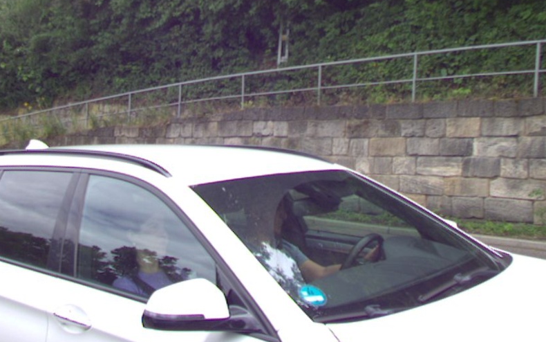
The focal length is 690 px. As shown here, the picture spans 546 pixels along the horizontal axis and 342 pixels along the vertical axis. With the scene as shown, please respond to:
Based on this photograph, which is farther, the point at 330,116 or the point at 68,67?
the point at 68,67

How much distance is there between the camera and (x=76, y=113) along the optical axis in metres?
20.9

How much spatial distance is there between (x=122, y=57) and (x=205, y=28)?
13.4 feet

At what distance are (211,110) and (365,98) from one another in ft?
14.5

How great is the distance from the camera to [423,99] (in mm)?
11722

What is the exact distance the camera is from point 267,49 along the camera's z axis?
54.5 feet

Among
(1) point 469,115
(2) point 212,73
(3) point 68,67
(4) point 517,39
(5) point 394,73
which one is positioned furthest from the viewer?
(3) point 68,67

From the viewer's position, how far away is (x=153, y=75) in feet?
62.2

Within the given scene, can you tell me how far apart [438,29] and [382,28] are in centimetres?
122

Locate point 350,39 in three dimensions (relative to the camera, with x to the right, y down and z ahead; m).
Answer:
(1.59, -2.66, 14.43)

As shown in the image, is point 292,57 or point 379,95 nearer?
point 379,95

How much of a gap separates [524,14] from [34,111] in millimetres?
15886

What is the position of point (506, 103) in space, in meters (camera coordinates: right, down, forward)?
(3.48, -1.00, 10.67)

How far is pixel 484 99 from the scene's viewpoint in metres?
10.9

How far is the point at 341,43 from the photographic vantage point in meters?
14.4

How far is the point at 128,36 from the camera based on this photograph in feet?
60.7

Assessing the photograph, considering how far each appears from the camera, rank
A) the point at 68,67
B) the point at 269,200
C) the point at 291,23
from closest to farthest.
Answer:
the point at 269,200, the point at 291,23, the point at 68,67

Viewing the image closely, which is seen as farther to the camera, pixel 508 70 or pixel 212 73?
pixel 212 73

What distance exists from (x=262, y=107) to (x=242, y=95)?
2.61 m

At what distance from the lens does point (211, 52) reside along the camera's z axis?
55.9 feet

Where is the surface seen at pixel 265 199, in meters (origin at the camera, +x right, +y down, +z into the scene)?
(-0.05, 0.15, 3.84)

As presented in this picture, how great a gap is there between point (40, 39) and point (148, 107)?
5.48 meters

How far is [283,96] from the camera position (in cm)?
1539
